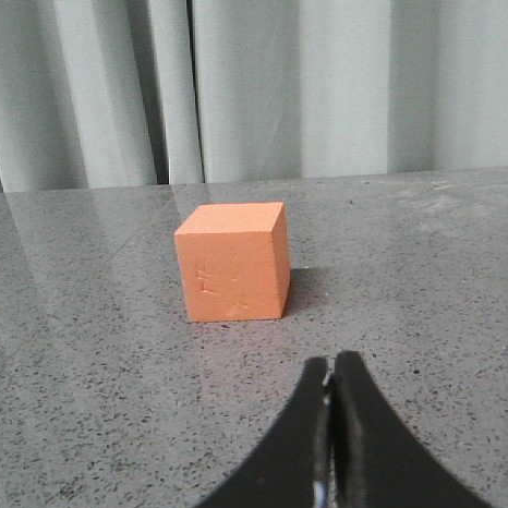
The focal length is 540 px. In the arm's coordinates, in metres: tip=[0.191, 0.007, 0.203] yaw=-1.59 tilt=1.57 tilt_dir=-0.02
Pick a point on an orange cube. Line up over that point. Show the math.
Orange cube: pixel (231, 263)
Going straight down, the gripper lands: below the image
Offset right in the image ≈ -0.071 m
Offset up in the image ≈ 0.208 m
Image right, in the arm's axes = (cos(yaw), sin(yaw)) = (cos(-1.59), sin(-1.59)) = (-0.019, -1.000)
Image up, in the arm's axes = (-sin(yaw), cos(yaw)) = (1.000, -0.019)
Move = offset right × image right + offset up × image up = -0.071 × (-0.019, -1.000) + 0.208 × (1.000, -0.019) = (0.209, 0.067) m
Target = tip + move = (0.191, 0.007) + (0.209, 0.067) = (0.400, 0.074) m
Length of the move = √(0.209² + 0.067²) = 0.219 m
Lined up before the move (within 0.02 m)? 0.219 ≥ 0.02, so no
